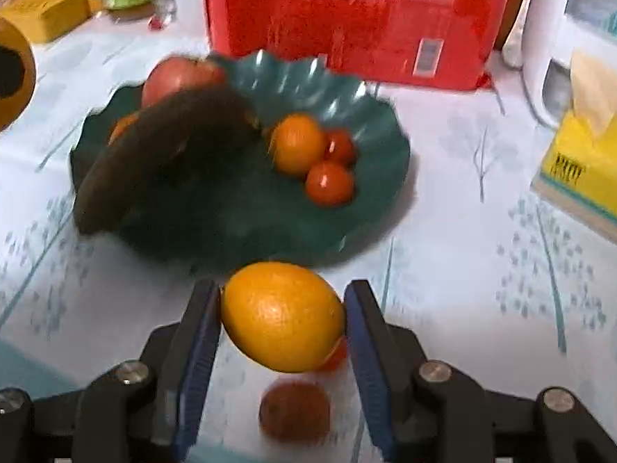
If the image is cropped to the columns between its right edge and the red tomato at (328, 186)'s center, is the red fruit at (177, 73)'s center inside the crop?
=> No.
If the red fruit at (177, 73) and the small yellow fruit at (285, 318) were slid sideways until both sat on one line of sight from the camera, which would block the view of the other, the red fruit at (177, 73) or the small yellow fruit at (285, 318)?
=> The small yellow fruit.
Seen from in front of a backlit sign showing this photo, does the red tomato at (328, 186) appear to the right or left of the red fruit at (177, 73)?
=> Right.
